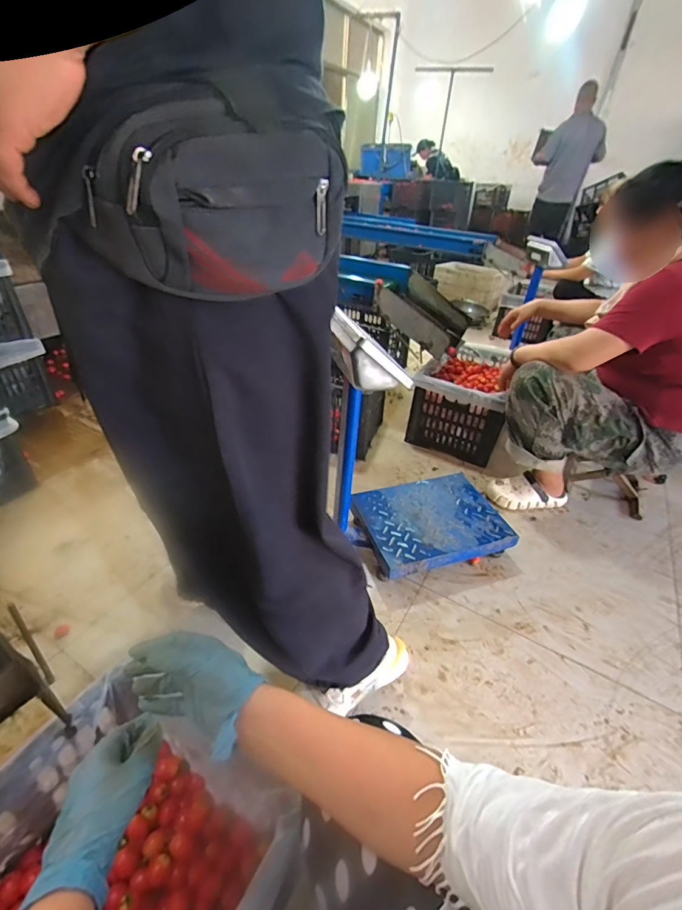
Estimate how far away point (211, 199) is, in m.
0.303
